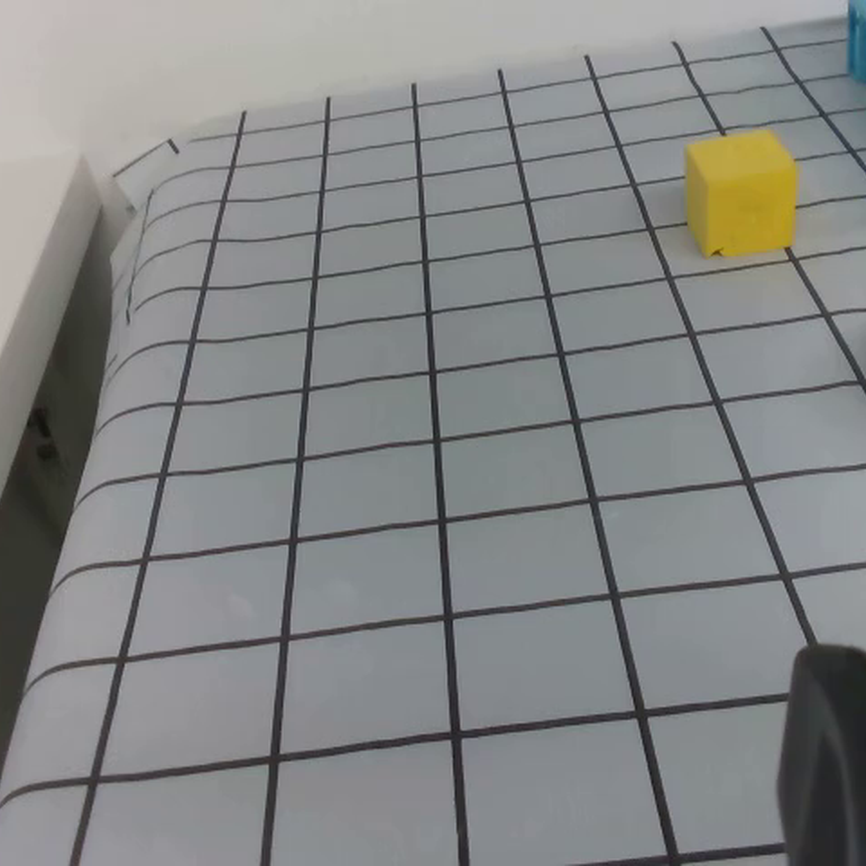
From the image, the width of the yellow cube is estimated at 0.044 meters.
